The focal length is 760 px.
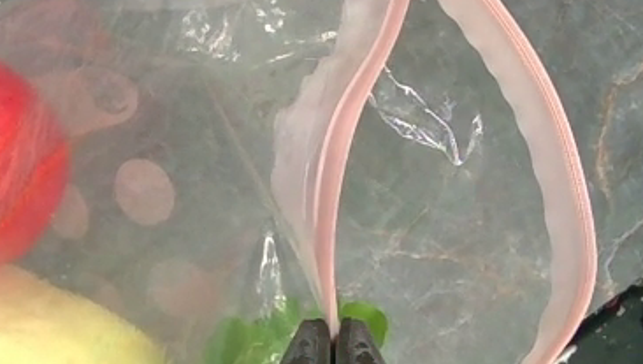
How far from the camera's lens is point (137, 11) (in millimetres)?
385

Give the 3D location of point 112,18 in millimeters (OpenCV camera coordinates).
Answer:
(-102, -79, 382)

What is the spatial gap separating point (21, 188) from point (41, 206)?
0.011 metres

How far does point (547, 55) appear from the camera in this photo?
0.484 m

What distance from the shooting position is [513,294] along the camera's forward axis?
17.27 inches

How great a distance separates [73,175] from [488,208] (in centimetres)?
23.5

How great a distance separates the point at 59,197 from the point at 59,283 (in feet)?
0.124

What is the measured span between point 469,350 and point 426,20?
19.4cm

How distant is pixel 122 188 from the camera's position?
1.133 feet

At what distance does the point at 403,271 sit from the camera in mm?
418

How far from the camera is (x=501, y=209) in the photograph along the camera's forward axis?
1.471 ft

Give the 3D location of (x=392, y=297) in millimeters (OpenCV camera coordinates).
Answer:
(39, 64, 413)

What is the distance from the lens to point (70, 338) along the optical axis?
12.07 inches

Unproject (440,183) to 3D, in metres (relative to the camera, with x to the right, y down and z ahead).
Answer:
(0.069, 0.002, 0.439)

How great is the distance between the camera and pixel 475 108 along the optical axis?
1.498 ft

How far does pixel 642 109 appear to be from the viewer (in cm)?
50.1
